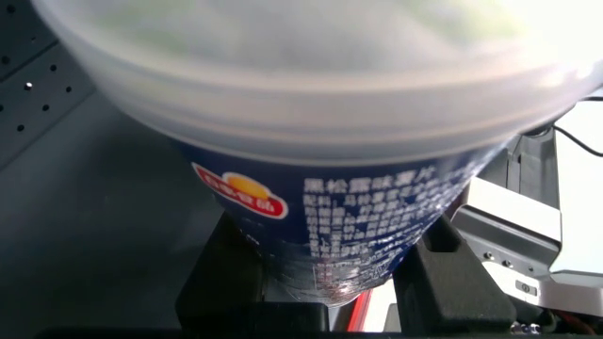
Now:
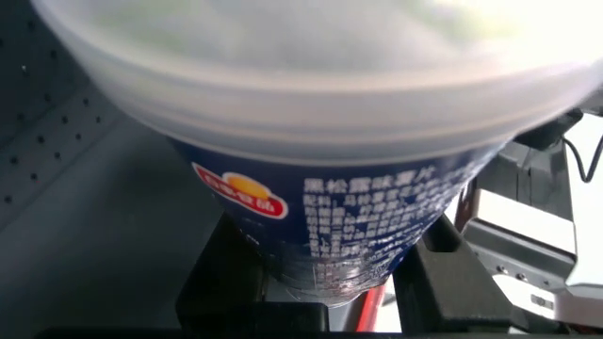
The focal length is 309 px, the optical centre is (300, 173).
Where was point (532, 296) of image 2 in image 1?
[517, 282]
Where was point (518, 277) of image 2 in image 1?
[504, 264]
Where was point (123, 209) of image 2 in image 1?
[97, 188]
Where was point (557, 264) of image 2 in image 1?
[542, 251]
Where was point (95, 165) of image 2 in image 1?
[66, 139]
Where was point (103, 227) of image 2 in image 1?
[74, 206]
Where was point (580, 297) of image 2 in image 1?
[563, 284]
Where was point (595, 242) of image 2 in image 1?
[579, 230]
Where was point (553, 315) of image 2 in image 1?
[537, 302]
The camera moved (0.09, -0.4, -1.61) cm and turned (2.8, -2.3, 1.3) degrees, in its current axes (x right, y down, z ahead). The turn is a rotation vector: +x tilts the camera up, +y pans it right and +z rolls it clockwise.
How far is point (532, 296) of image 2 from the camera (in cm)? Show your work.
Match in image 1: (517, 282)
Lens distortion: small
Without the rotation = (517, 282) rotated by (-2.8, 2.3, -1.3) degrees = (543, 298)
Disparity in x = 543 - 532 = 11 px
Pixels from centre = 543 - 300 = 243 px
Depth = (focal length × move right - pixels from centre × move ahead) / disparity = (309 × 0.09 - 243 × (-1.61)) / 11 = (27.81 - (-391.23)) / 11 = 419.04 / 11 = 38.1 cm
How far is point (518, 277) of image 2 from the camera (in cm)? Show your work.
Match in image 1: (504, 264)
Lens distortion: small
Without the rotation = (504, 264) rotated by (-2.8, 2.3, -1.3) degrees = (528, 278)
Disparity in x = 528 - 518 = 10 px
Pixels from centre = 528 - 300 = 228 px
Depth = (focal length × move right - pixels from centre × move ahead) / disparity = (309 × 0.09 - 228 × (-1.61)) / 10 = (27.81 - (-367.08)) / 10 = 394.89 / 10 = 39.5 cm
